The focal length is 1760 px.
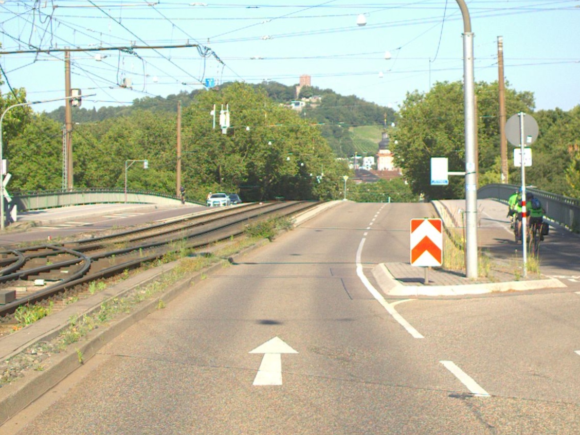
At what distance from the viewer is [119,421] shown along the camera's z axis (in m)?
11.9

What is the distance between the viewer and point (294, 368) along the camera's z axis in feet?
51.8

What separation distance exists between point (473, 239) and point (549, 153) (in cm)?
383

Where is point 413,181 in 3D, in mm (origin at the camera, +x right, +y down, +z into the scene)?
(2009, -581, 28608)

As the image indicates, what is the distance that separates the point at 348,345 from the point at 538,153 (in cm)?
1354

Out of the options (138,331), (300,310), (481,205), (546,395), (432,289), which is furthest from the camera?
(481,205)

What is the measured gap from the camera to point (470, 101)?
28.6m

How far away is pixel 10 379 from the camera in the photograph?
13.0 meters

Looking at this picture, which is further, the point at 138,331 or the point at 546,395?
the point at 138,331

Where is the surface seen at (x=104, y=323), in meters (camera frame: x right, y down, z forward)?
(-1.97, 1.12, 18.65)

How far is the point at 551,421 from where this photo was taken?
12095 millimetres

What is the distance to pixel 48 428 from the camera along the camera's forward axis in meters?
11.6

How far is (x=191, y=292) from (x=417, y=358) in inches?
440

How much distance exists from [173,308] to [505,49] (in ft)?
25.2

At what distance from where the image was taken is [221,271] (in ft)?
114

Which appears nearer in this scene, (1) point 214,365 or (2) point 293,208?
(1) point 214,365

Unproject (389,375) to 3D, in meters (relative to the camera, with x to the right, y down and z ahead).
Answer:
(0.86, 1.35, 15.18)

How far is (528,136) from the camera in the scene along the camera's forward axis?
1228 inches

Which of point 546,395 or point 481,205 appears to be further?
point 481,205

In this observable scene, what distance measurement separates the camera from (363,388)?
14.2 meters

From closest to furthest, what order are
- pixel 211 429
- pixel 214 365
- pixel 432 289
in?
1. pixel 211 429
2. pixel 214 365
3. pixel 432 289

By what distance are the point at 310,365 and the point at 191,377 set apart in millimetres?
1490

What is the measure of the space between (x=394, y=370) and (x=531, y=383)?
1.50 meters
